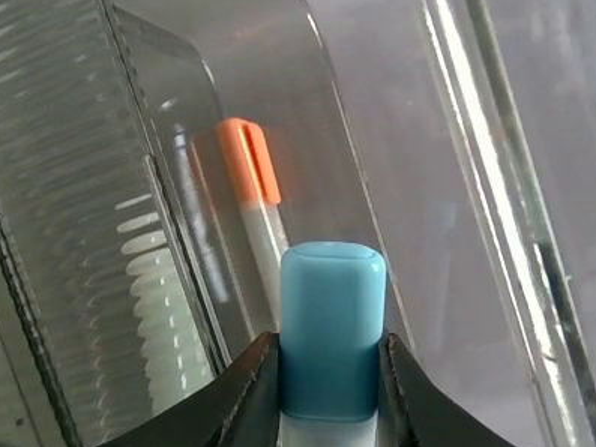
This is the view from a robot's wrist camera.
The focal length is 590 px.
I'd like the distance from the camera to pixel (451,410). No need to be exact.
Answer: 4 in.
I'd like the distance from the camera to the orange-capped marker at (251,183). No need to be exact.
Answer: 12 in.
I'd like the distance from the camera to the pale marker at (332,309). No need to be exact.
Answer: 5 in.
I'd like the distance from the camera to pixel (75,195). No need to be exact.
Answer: 5 in.
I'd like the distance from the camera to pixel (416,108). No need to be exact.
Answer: 12 in.
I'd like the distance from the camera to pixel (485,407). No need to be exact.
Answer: 11 in.
